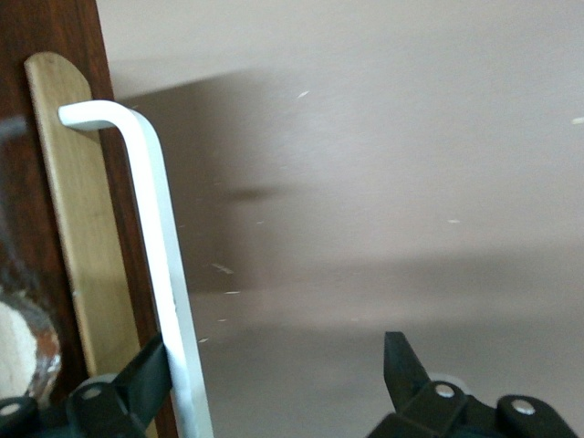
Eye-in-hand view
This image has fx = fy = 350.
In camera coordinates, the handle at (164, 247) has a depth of 13 cm.
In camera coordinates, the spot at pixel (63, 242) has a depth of 13 cm.
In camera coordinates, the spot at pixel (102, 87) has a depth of 16 cm.
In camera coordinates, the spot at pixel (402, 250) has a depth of 26 cm.
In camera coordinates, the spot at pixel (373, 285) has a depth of 27 cm.
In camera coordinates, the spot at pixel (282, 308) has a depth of 28 cm.
